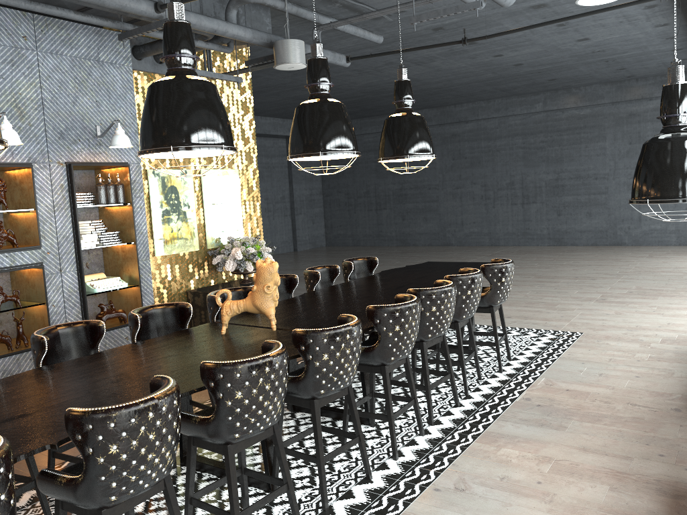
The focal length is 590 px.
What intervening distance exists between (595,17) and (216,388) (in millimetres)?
8859

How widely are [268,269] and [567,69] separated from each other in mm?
11519

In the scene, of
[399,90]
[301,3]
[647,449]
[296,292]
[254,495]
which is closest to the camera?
[254,495]

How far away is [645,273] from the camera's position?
1136 cm

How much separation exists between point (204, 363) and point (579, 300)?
7671 millimetres

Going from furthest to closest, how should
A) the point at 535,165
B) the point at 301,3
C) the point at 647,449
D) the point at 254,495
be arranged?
the point at 535,165
the point at 301,3
the point at 647,449
the point at 254,495

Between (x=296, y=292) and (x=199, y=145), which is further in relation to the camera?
(x=296, y=292)

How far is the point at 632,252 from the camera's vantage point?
1455 cm

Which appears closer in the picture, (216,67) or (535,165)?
(216,67)

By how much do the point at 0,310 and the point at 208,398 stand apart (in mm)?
2114

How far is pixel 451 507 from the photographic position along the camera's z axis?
3.48m

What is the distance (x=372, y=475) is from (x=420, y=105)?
1521 cm

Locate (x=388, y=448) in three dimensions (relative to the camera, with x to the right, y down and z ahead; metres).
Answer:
(0.32, 1.43, 4.33)

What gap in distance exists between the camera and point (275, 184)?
1955 centimetres

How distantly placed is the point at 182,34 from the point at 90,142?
3257 millimetres

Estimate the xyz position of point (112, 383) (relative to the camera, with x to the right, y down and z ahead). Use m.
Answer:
(-1.25, 0.71, 3.21)

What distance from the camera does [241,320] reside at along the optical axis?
4673mm

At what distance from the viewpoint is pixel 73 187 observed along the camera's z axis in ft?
20.2

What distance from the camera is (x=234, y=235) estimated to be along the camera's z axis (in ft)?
27.8

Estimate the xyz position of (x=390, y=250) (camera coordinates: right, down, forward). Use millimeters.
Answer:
(1464, -32, 18677)

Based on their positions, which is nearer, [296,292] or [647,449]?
[647,449]

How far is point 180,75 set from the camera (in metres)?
3.58

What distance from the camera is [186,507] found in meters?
3.18
